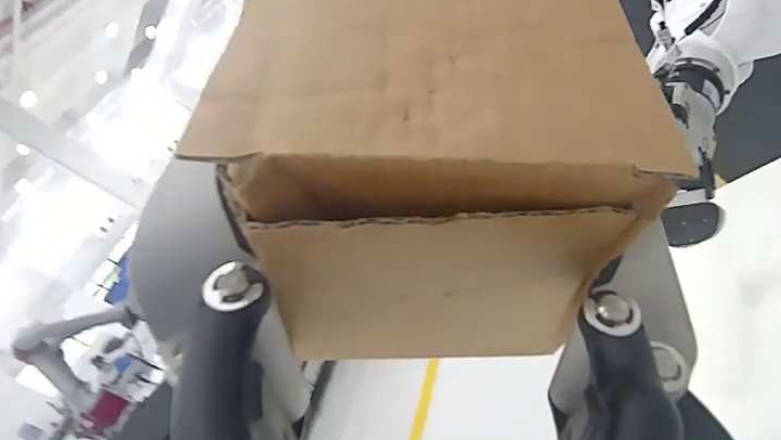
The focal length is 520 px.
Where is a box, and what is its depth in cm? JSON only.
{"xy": [435, 128], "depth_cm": 8.7}
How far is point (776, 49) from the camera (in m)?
0.471
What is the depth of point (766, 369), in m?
0.553
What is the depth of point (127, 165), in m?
7.169
